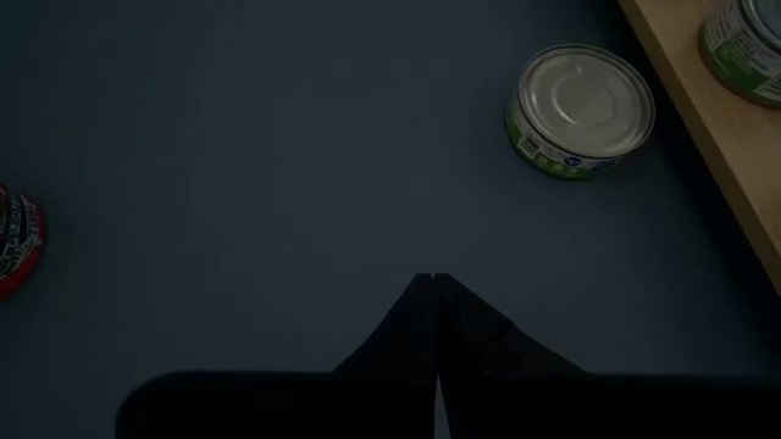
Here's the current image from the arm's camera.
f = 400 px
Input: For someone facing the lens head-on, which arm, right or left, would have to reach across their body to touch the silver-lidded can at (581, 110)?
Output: Right
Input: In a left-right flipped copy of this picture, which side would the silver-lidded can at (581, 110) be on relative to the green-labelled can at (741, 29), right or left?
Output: Right
